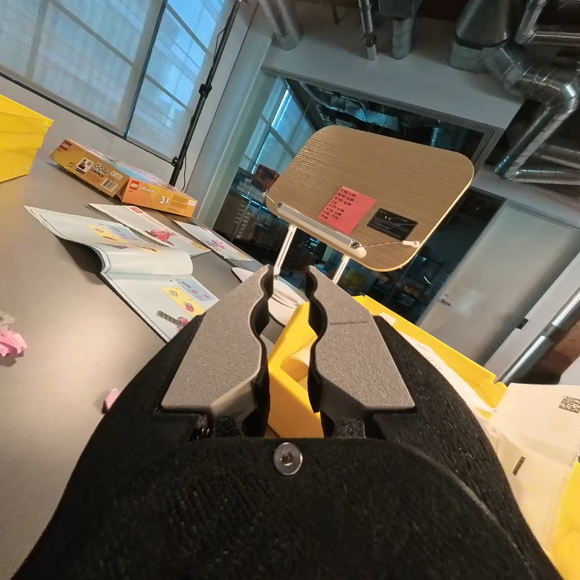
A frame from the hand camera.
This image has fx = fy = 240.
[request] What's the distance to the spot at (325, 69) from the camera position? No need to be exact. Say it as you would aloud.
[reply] Two hundred eighty-four centimetres.
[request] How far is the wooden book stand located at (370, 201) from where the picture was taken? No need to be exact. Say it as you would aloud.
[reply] Forty-three centimetres.
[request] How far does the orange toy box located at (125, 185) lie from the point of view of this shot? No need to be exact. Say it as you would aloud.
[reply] Fifty-four centimetres.
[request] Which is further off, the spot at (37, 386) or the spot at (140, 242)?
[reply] The spot at (140, 242).
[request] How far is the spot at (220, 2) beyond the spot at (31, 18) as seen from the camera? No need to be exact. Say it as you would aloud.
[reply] Ninety-two centimetres.
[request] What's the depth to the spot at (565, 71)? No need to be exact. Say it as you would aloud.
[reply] One hundred eighty-one centimetres.
